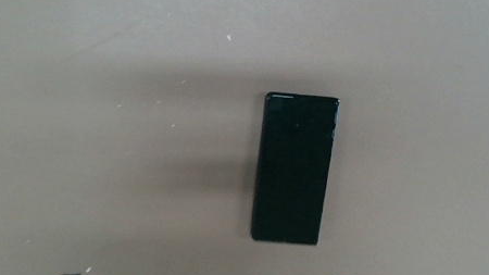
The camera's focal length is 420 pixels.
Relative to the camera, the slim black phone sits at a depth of 41.0 centimeters.
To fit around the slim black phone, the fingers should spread 7.2 centimeters.
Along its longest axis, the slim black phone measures 15.7 centimeters.
